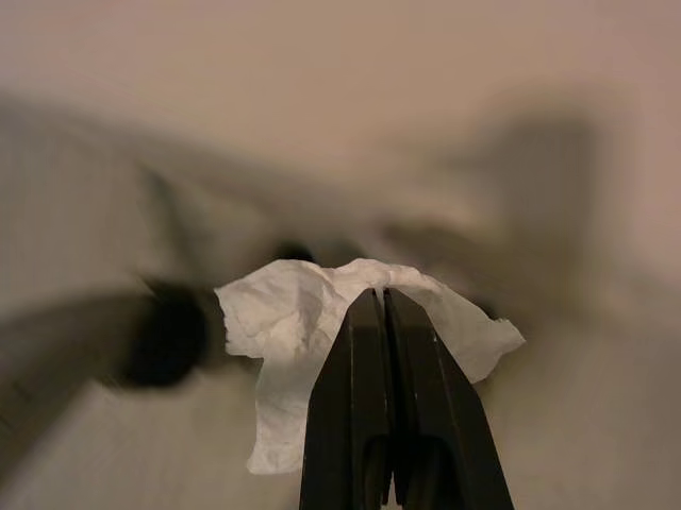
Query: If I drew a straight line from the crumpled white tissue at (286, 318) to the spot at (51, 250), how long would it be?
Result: About 86.0 centimetres.
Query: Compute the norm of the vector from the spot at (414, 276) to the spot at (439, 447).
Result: About 5.7 centimetres.
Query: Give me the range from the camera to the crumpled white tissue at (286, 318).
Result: About 11.7 centimetres.
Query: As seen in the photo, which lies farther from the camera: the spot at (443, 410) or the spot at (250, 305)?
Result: The spot at (250, 305).
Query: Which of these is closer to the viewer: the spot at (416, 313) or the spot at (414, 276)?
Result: The spot at (416, 313).
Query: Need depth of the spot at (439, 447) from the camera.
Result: About 6.5 centimetres.
